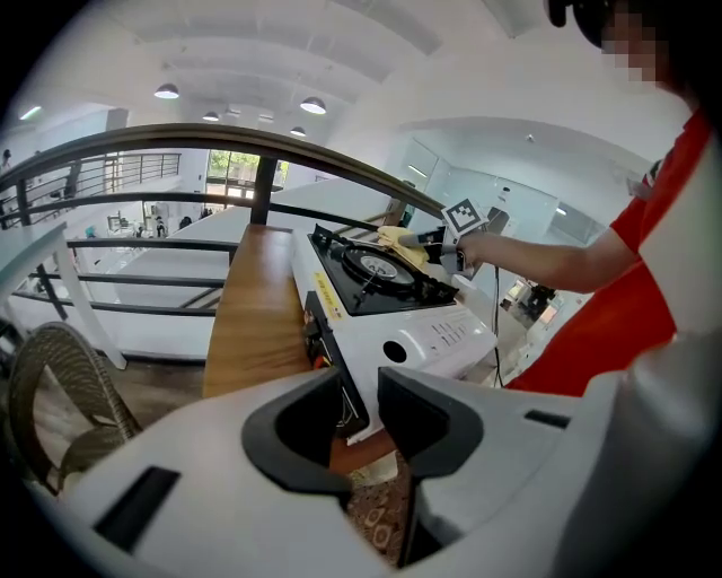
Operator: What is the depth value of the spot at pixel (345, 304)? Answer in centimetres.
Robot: 17.1 centimeters.
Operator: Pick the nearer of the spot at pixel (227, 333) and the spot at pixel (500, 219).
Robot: The spot at pixel (227, 333).
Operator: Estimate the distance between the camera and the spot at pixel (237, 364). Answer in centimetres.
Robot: 15.3 centimeters.
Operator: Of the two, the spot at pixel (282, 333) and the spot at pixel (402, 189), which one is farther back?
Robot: The spot at pixel (402, 189).
